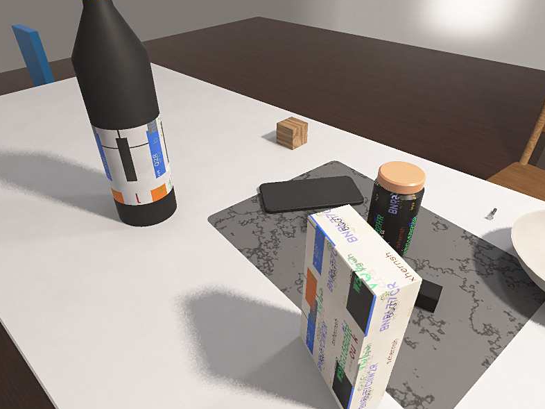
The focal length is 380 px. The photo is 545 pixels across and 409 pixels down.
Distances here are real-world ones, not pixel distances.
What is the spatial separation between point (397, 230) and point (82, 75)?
41.5 cm

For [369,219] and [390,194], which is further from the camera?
[369,219]

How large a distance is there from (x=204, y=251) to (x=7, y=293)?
0.239 metres

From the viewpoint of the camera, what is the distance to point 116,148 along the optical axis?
488 millimetres

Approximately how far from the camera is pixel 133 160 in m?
0.500

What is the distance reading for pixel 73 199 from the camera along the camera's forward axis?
2.033 ft

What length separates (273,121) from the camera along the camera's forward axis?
2.817 feet

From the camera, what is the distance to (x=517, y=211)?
23.32 inches

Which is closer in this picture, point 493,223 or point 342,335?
point 342,335

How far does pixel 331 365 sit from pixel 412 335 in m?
0.119

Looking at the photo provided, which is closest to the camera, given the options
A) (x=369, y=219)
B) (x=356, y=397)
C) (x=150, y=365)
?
(x=356, y=397)

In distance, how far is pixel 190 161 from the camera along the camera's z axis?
717 mm

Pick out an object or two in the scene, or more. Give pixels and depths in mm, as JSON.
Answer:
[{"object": "phone", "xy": [309, 194], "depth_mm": 614}, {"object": "cube", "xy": [428, 296], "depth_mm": 430}, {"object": "box", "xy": [353, 305], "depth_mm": 278}]

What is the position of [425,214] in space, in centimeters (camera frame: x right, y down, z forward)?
(23.5, 1.5, 58.7)

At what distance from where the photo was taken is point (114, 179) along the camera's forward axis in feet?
1.709

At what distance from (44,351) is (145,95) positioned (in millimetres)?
306

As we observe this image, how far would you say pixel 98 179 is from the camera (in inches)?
26.28

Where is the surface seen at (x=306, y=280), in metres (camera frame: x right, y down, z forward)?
(0.032, 0.071, 0.356)
